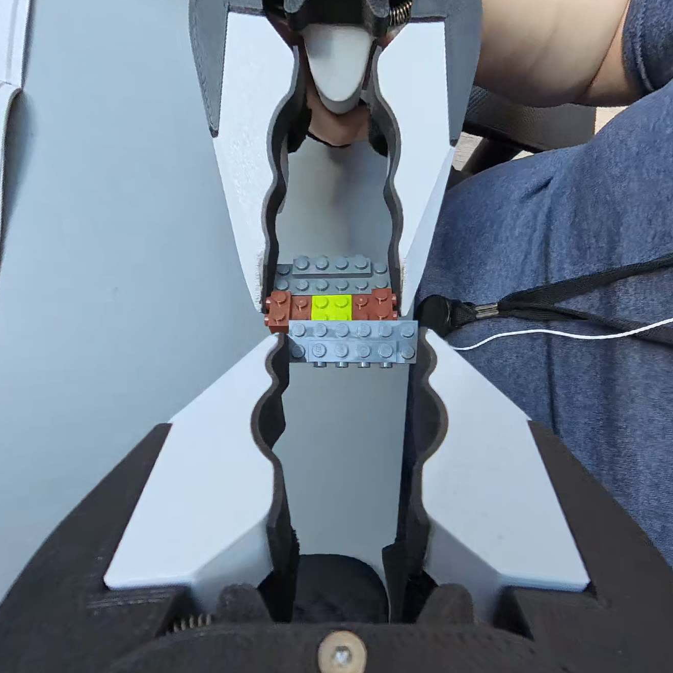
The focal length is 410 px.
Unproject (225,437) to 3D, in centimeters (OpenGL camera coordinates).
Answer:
(-2.4, -2.2, -8.8)

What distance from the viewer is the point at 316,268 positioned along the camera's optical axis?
0.562 ft

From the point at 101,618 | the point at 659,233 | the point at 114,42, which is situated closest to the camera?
the point at 101,618

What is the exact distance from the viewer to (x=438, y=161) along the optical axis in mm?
155

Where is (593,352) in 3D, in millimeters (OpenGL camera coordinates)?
(151, -10, -234)

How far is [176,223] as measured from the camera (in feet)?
0.85

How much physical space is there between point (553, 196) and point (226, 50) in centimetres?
22.9

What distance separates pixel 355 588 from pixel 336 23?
1.009ft

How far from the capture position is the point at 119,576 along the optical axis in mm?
61

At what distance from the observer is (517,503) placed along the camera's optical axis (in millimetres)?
70

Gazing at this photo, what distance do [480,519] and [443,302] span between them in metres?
0.23

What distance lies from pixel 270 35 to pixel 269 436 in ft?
0.46

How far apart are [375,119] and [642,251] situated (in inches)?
6.51

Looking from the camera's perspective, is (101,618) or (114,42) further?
(114,42)

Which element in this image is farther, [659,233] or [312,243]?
[312,243]

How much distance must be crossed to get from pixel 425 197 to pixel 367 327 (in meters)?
0.05

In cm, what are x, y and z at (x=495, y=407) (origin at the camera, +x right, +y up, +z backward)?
(3.8, -1.7, -9.4)

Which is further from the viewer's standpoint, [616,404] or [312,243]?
[312,243]

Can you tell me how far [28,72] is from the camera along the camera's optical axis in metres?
0.24

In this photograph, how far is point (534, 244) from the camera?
0.950ft

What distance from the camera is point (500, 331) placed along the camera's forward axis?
271mm

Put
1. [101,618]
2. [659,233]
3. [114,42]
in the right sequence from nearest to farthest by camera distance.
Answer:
[101,618] < [659,233] < [114,42]

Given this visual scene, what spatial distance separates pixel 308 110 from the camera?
0.606ft
